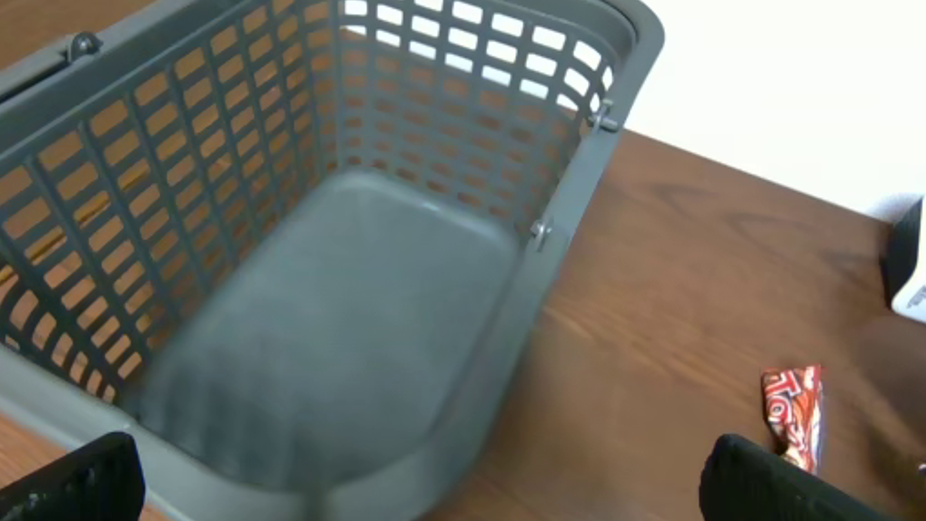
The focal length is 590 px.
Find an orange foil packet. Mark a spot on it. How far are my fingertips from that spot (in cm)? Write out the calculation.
Where the fingertips would meet: at (412, 466), depth ≈ 9.5 cm
Orange foil packet: at (790, 387), depth ≈ 50.2 cm
Forward = object depth - fingertip depth = 50.2 - 9.5 = 40.7 cm
Right of the fingertips ≈ 32.0 cm
Down from the fingertips ≈ 7.7 cm
Total distance = sqrt(forward^2 + right^2 + down^2) = sqrt(40.7^2 + 32.0^2 + 7.7^2) = 52.3 cm
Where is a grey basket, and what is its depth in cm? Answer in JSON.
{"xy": [238, 211], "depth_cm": 51.9}
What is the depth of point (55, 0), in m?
0.50
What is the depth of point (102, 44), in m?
0.35
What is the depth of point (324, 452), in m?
0.45
